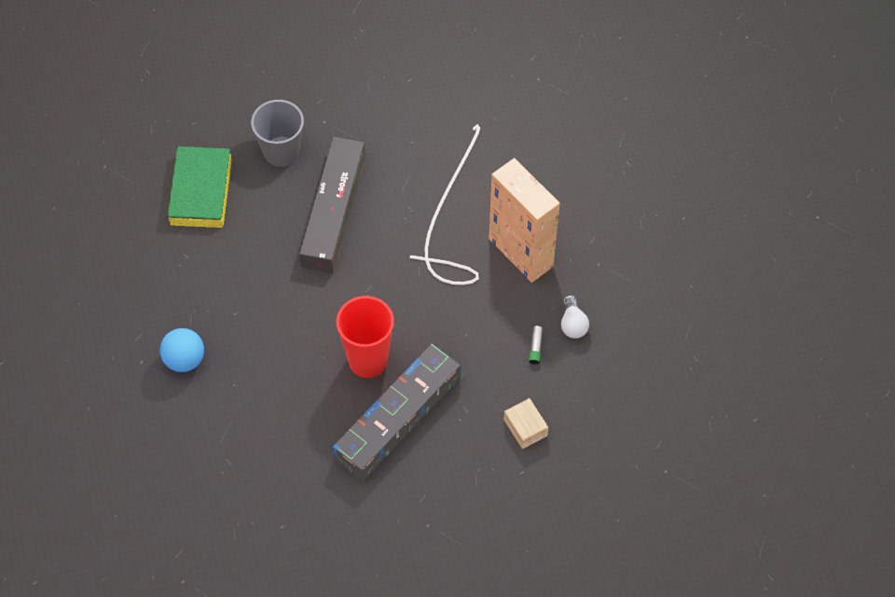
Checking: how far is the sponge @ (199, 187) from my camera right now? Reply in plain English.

That's 260 cm.

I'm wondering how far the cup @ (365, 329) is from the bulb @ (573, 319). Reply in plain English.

About 27 cm.

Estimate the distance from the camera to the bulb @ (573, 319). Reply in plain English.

Depth: 249 cm.

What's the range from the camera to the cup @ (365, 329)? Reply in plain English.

Estimated at 248 cm.

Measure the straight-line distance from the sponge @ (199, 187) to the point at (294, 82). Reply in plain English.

It's about 23 cm.

